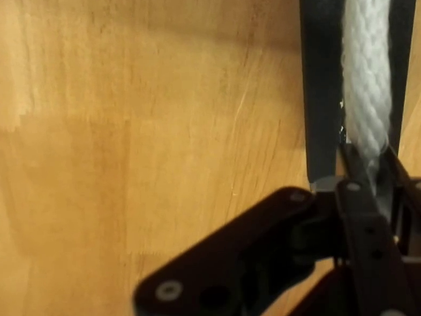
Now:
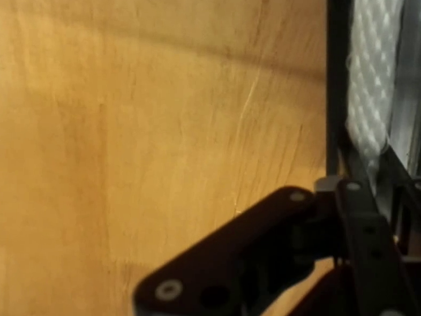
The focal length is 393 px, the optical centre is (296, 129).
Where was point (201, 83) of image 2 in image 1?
[205, 96]
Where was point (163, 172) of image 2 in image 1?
[174, 169]
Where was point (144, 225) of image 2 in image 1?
[157, 216]
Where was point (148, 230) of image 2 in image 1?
[160, 221]
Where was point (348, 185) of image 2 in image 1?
on the gripper
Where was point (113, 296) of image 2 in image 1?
[127, 287]
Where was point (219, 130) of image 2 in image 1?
[219, 130]
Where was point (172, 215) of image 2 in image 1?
[181, 204]
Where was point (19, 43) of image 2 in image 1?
[63, 80]
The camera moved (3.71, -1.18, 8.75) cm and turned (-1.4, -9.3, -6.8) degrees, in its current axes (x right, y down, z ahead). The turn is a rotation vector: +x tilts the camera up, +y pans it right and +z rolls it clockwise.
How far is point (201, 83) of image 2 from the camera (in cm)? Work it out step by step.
In image 1: (205, 96)
Lens distortion: small
With the camera's turn undone = (205, 96) rotated by (1.4, 9.3, 6.8) degrees = (275, 81)
Disparity in x = 275 - 201 = 74 px
Pixels from centre = 275 - 296 = -21 px
Depth = (focal length * move right - pixels from centre * move ahead) / disparity = (393 * 3.71 - (-21) * 8.75) / 74 = (1458.03 - (-183.75)) / 74 = 1641.78 / 74 = 22.2 cm
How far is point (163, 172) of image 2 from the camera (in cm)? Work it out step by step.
In image 1: (174, 169)
Lens distortion: small
With the camera's turn undone = (174, 169) rotated by (1.4, 9.3, 6.8) degrees = (238, 148)
Disparity in x = 238 - 163 = 75 px
Pixels from centre = 238 - 296 = -58 px
Depth = (focal length * move right - pixels from centre * move ahead) / disparity = (393 * 3.71 - (-58) * 8.75) / 75 = (1458.03 - (-507.5)) / 75 = 1965.53 / 75 = 26.2 cm
